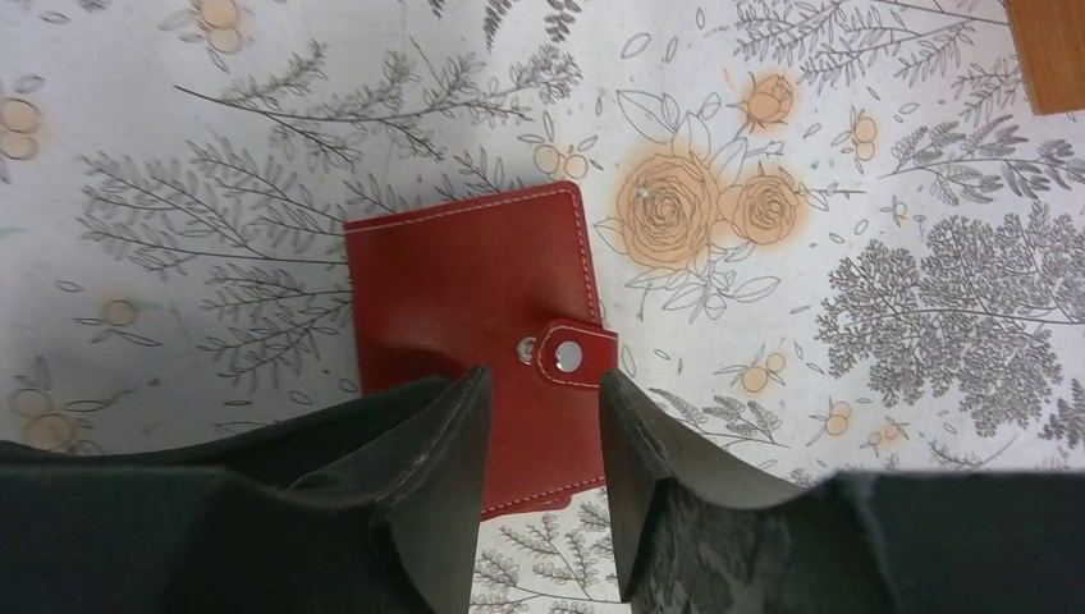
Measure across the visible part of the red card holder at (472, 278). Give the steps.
Actual span ≈ 10.5 cm
Edges: (459, 202), (517, 512)
Span in pixels = √((517 − 459)² + (512 − 202)²) = 315 px
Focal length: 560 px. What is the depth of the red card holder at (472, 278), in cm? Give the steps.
Distance from the camera = focal length × actual span / span in pixels = 560 × 10.5 / 315 = 18.7 cm
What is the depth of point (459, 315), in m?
0.175
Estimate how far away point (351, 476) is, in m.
0.076
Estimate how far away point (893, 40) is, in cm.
21.2
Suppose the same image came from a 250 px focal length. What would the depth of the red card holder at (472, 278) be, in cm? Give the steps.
Distance from the camera = focal length × actual span / span in pixels = 250 × 10.5 / 315 = 8.3 cm
